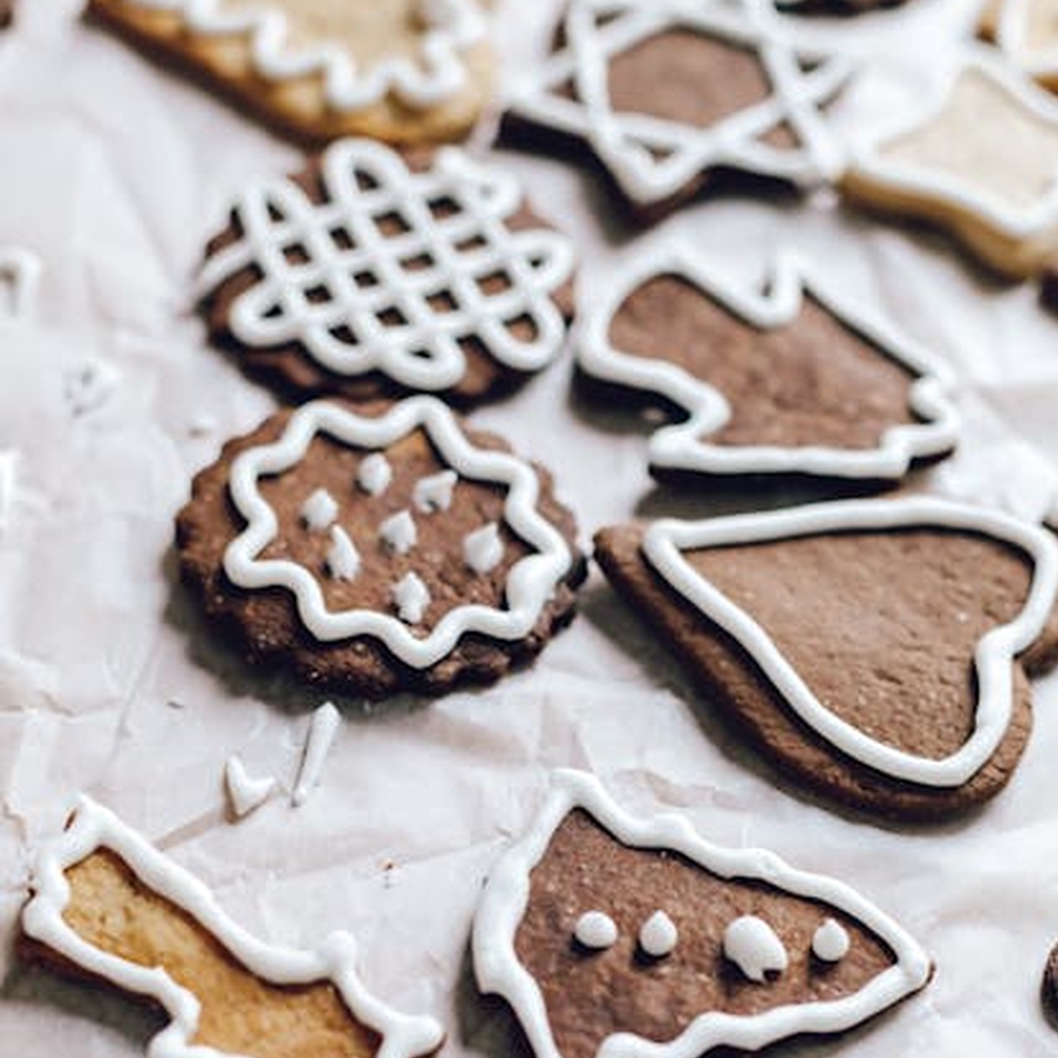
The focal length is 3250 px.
**Give me a length estimate for the chocolate cookie at column 862, row 642. Reply in plain English.**
In the real world, the longest dimension of the chocolate cookie at column 862, row 642 is about 7.1 cm.

**Please tell me the depth of the chocolate cookie at column 862, row 642 as seen from the camera. Reply in plain English.**
The distance from the camera to the chocolate cookie at column 862, row 642 is 51.1 cm.

